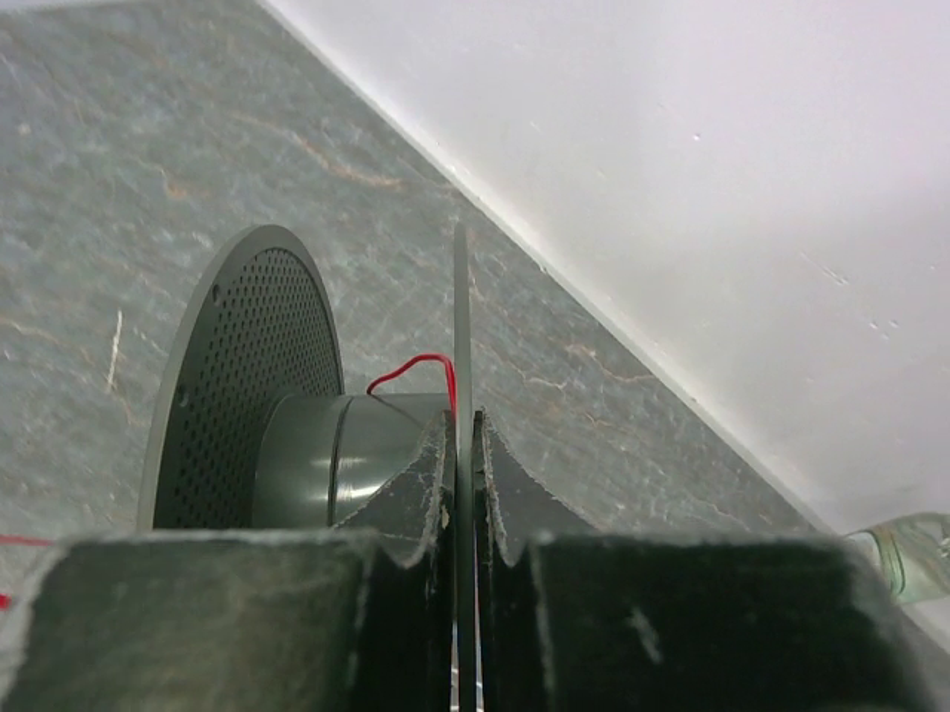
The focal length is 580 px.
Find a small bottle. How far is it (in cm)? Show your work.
Location: (909, 548)
Opposite edges: (896, 518), (913, 602)
Size in pixels = √((913 - 896)² + (602 - 518)²) = 86 px
Real size ≈ 6.7 cm
Distance from the camera = focal length × real size / size in pixels = 580 × 6.7 / 86 = 45.2 cm
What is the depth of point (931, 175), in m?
0.42
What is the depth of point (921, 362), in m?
0.49
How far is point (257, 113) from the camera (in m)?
0.60
